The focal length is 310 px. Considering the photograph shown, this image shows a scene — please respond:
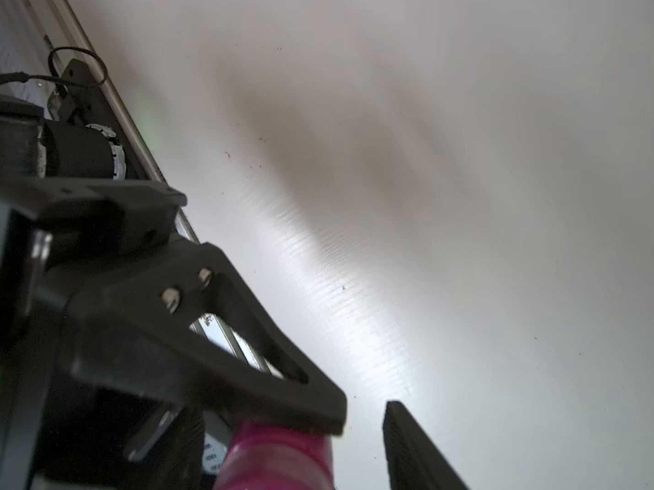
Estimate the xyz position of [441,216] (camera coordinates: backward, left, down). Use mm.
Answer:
(-213, -73, -17)

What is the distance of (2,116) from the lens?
0.16 metres

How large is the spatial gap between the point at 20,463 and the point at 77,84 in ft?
1.05

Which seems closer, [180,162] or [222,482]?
[222,482]

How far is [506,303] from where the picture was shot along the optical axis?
21.0 centimetres

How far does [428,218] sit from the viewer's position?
21.5cm

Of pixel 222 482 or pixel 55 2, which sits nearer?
pixel 222 482

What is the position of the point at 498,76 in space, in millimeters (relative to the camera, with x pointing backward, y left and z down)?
(-195, -98, -91)

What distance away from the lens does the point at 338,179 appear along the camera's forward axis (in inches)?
8.92

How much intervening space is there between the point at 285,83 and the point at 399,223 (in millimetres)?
127

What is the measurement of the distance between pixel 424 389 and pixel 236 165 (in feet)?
0.71

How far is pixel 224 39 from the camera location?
0.775 ft

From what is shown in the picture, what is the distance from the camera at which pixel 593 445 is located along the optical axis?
0.21 metres

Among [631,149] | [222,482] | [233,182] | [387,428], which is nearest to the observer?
[222,482]

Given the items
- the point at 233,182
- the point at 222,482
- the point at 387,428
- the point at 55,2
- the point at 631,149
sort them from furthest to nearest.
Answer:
the point at 55,2, the point at 233,182, the point at 631,149, the point at 387,428, the point at 222,482

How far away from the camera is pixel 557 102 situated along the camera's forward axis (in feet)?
0.62

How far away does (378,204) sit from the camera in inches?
8.74

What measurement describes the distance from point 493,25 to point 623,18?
57mm

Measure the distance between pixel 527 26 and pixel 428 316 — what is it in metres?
0.17

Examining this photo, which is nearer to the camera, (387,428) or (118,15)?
(387,428)

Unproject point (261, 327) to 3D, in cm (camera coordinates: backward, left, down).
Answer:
(-10.9, 2.4, 2.8)

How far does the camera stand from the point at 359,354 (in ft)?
0.79
